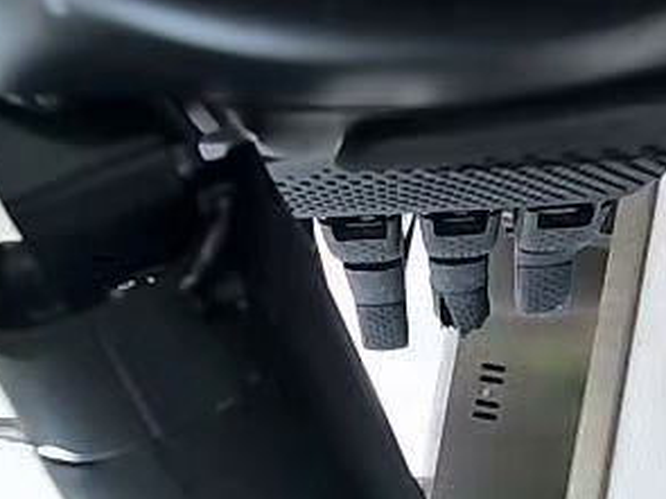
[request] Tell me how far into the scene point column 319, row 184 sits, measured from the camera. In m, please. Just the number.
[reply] 0.090
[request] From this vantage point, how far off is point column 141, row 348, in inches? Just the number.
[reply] 2.2
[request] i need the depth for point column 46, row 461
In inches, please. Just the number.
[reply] 2.4
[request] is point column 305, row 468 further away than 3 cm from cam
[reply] Yes.
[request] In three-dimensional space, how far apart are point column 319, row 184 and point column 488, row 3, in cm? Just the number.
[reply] 4.2
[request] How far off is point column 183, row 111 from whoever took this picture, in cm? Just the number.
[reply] 6.0
